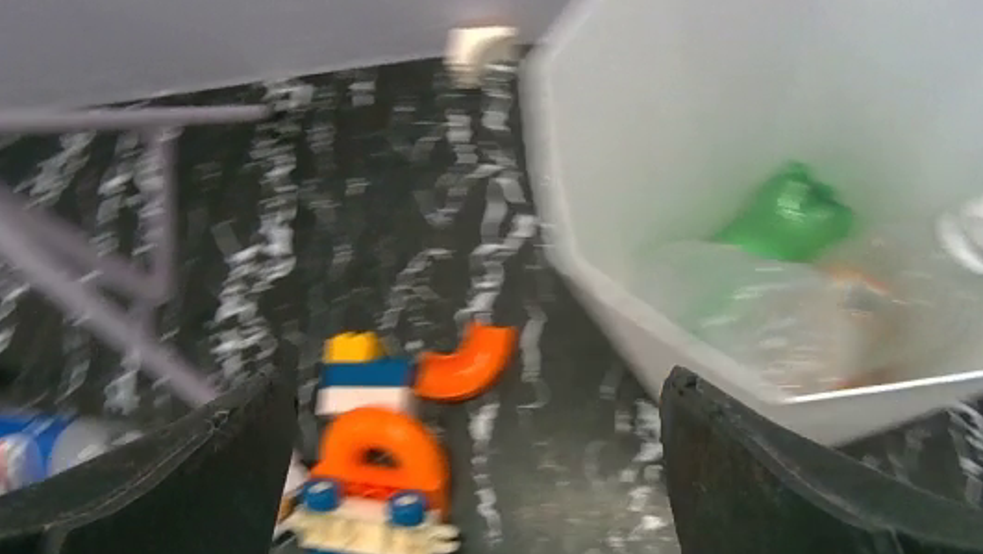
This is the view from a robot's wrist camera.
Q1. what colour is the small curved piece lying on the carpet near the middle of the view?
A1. It's orange.

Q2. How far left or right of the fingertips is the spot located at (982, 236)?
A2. right: 8.4in

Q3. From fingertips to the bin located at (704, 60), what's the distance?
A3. about 10.9in

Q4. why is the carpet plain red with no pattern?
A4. It isn't, it's dark grey with pale streaks.

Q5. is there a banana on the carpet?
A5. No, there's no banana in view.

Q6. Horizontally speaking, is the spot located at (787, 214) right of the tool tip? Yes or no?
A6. yes

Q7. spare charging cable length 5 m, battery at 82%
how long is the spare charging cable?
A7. 5 m

